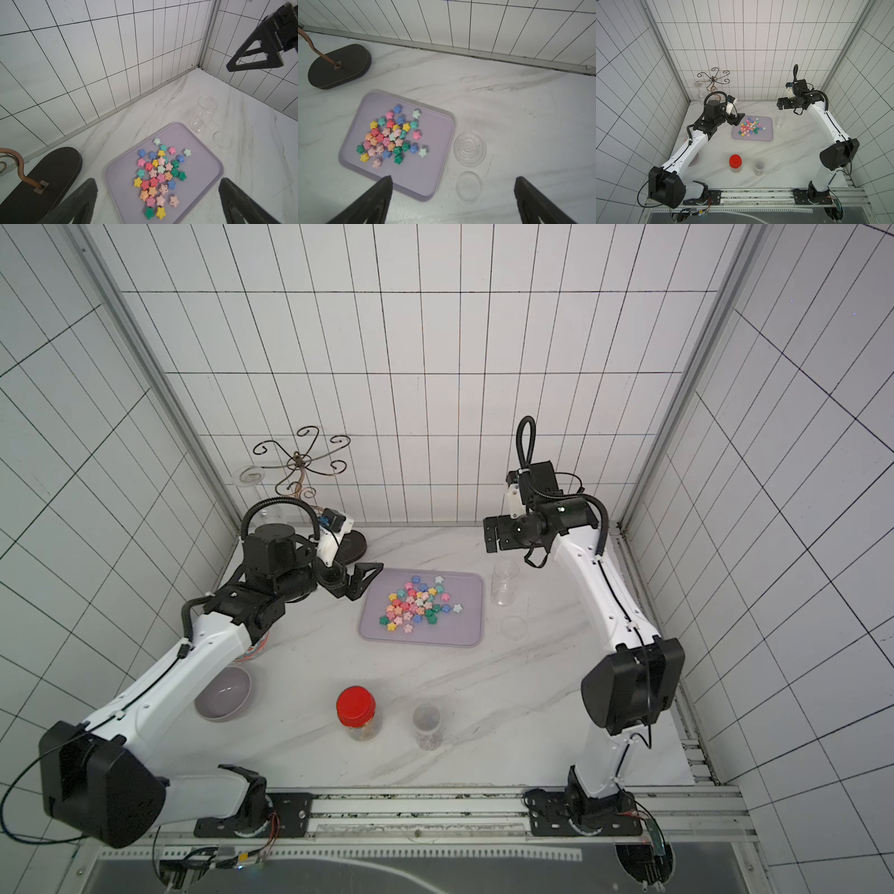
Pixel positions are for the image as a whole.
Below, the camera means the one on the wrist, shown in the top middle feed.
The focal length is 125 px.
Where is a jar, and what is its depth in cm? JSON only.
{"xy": [469, 148], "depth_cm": 35.2}
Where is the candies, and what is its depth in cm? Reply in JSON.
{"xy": [393, 136], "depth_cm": 36.1}
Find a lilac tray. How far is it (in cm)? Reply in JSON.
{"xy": [426, 174], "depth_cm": 34.4}
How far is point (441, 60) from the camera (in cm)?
42.9
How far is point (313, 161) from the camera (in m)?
0.38
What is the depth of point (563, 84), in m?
0.37
